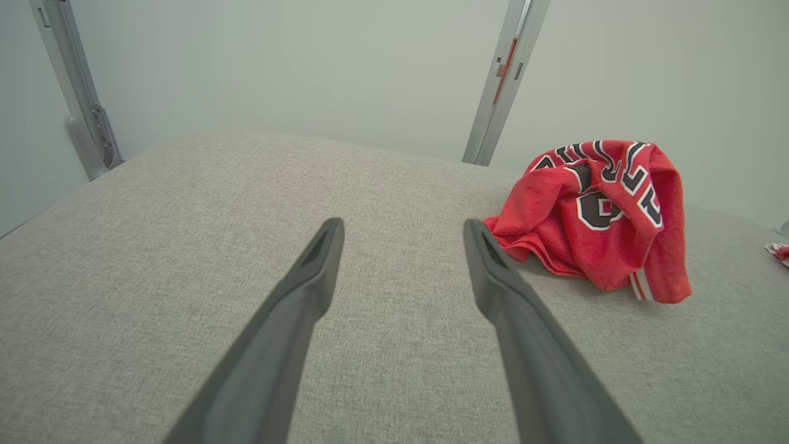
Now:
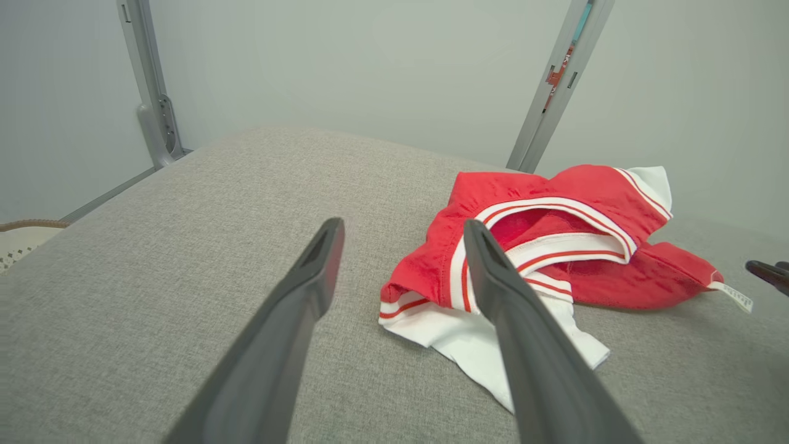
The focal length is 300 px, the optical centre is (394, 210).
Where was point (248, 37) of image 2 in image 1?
[184, 38]
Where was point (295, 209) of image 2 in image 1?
[228, 219]
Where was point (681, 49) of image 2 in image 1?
[617, 37]
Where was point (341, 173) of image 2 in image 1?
[282, 177]
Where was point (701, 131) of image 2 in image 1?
[641, 114]
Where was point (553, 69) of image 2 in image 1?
[500, 61]
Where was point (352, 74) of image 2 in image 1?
[300, 73]
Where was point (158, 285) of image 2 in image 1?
[68, 316]
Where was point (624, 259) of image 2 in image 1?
moved
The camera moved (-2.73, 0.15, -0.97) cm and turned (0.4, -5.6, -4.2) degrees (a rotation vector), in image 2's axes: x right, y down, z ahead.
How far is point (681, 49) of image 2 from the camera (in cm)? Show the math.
In image 1: (617, 37)
Lens distortion: too large to triangulate
Depth by eye ≈ 58.0 cm
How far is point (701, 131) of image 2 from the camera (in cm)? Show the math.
In image 1: (641, 114)
Lens distortion: too large to triangulate
Depth by eye ≈ 64.9 cm
